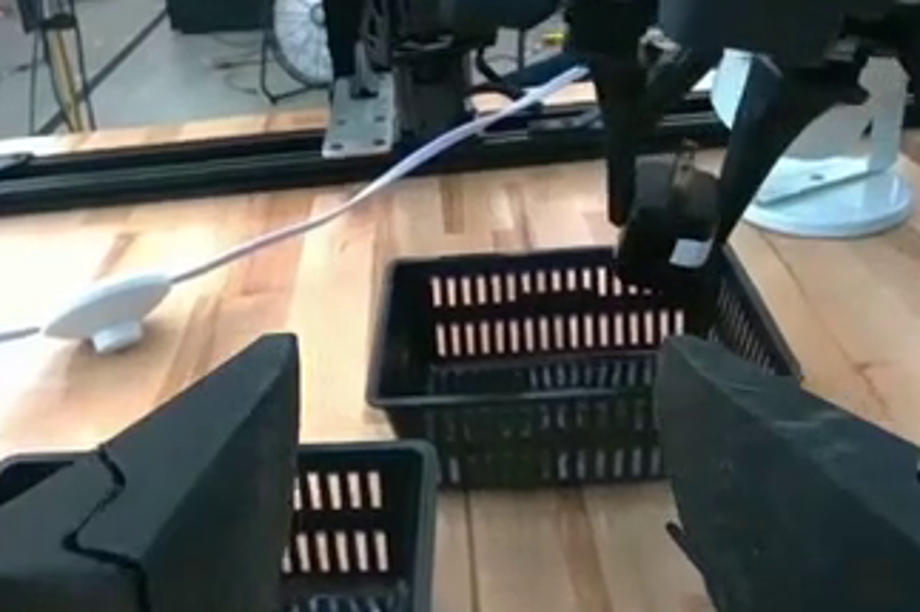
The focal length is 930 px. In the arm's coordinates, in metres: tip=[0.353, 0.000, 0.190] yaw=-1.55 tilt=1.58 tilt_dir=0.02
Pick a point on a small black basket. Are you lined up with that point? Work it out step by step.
Small black basket: at (519, 337)
Where the gripper would land, going straight down: below the picture
Gap right in the picture ≈ 0.032 m
Gap up in the picture ≈ 0.300 m
Picture right, in the arm's axes = (cos(yaw), sin(yaw)) = (cos(-1.55), sin(-1.55)) = (0.021, -1.000)
Picture up, in the arm's axes = (-sin(yaw), cos(yaw)) = (1.000, 0.021)
Move = gap right · picture right + gap up · picture up = 0.032 · (0.021, -1.000) + 0.300 · (1.000, 0.021) = (0.301, -0.026) m
Goal = tip + move = (0.353, 0.000) + (0.301, -0.026) = (0.654, -0.026) m
Length of the move = √(0.301² + (-0.026)²) = 0.302 m
Lined up (within 0.02 m)? 0.302 ≥ 0.02, so no
